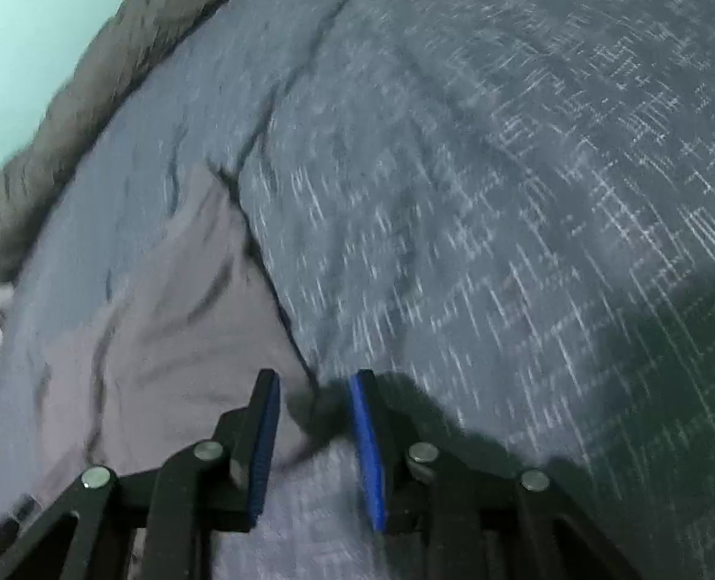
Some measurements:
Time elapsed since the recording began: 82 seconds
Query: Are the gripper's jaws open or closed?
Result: The gripper's jaws are open.
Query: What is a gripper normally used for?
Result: Grasping and holding objects.
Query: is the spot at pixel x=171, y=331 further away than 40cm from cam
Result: nope
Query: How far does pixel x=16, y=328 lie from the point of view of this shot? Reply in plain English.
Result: The photo places pixel x=16, y=328 at a depth of 62.9cm.
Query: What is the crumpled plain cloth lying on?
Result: It is lying on a blue-grey fabric with light streaks, which looks like a bedspread.
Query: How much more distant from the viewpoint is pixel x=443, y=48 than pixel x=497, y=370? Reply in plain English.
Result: The depth offset of pixel x=443, y=48 relative to pixel x=497, y=370 is 7.0cm.
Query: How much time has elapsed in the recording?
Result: 82 seconds have elapsed since the recording began.
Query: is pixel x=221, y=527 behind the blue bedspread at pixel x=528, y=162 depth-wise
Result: nope
